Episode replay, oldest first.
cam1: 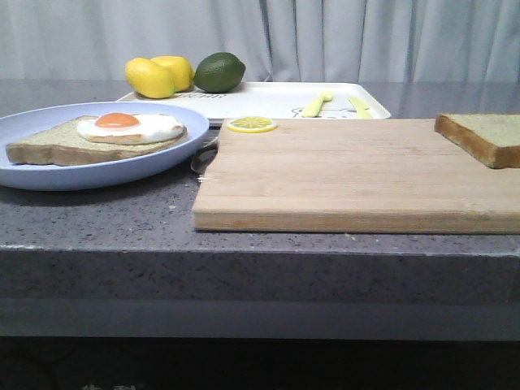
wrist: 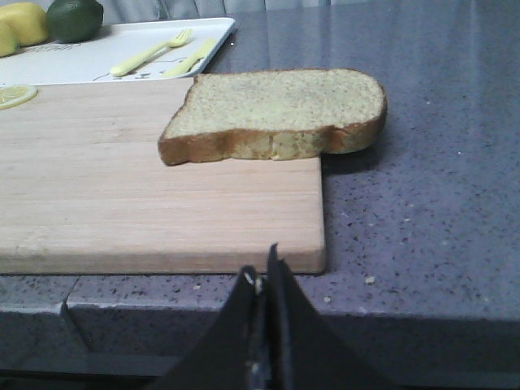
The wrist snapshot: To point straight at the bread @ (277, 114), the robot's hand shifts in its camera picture up.
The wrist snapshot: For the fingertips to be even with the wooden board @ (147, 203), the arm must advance four inches.
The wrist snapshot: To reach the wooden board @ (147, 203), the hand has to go left.
